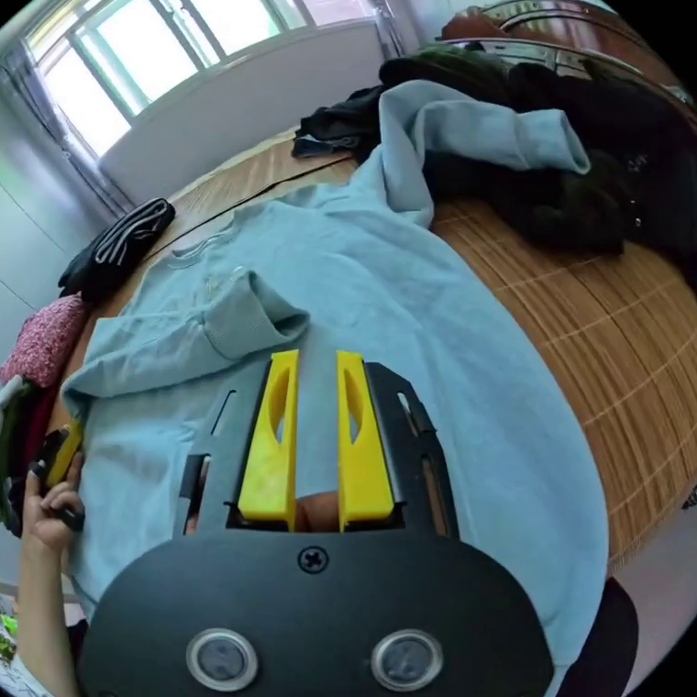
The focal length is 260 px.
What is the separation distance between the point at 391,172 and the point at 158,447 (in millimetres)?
481

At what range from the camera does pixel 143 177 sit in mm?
1516

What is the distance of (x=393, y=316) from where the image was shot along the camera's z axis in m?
0.259

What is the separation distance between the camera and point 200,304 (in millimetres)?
371

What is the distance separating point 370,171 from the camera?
352mm

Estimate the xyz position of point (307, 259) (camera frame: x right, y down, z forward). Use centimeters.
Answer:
(-5.7, -12.9, 35.4)

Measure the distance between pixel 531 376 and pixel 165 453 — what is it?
1.222 ft

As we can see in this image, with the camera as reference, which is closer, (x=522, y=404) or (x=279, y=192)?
(x=522, y=404)

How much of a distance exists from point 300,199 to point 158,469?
50.8 centimetres

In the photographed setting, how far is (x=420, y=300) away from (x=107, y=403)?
50.4 cm

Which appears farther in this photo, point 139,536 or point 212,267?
point 212,267

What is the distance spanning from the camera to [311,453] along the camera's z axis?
20.0 cm

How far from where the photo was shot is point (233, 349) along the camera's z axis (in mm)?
251

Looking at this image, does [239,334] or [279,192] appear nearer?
[239,334]

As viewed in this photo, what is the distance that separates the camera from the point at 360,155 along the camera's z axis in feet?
1.726

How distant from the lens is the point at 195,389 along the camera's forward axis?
274mm

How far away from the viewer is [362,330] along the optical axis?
0.850 ft

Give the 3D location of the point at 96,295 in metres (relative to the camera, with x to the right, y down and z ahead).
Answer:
(-0.839, -0.200, 0.590)

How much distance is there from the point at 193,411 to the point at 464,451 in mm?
282

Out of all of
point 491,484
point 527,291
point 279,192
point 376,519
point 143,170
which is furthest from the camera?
point 143,170

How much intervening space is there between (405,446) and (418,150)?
42.4cm

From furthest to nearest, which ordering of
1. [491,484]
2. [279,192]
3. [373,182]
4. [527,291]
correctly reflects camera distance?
[279,192] → [373,182] → [527,291] → [491,484]

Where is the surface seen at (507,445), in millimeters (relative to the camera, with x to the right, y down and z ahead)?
(124, 71, 169)
